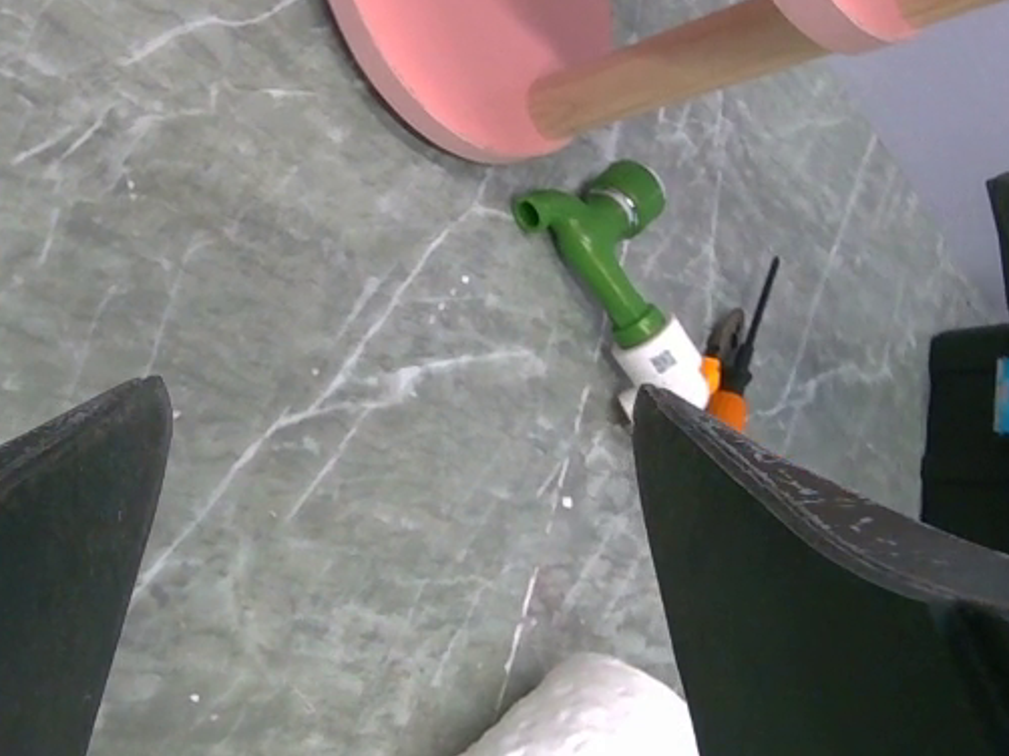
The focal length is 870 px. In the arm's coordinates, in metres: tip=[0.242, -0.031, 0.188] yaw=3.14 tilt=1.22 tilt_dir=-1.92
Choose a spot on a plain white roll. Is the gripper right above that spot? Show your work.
Plain white roll: pixel (597, 724)
Where the gripper would land: (36, 431)
Error right in the image ≈ 0.199 m
Error up in the image ≈ -0.109 m
Image right, in the arm's axes = (cos(yaw), sin(yaw)) = (cos(3.14), sin(3.14)) = (-1.000, 0.002)
Image up, in the arm's axes = (-sin(yaw), cos(yaw)) = (-0.002, -1.000)
Move = error right × image right + error up × image up = 0.199 × (-1.000, 0.002) + (-0.109) × (-0.002, -1.000) = (-0.199, 0.109) m
Goal = tip + move = (0.242, -0.031) + (-0.199, 0.109) = (0.043, 0.078) m
Distance to move = √((-0.199)² + 0.109²) = 0.227 m
Lined up (within 0.02 m)? 0.227 ≥ 0.02, so no
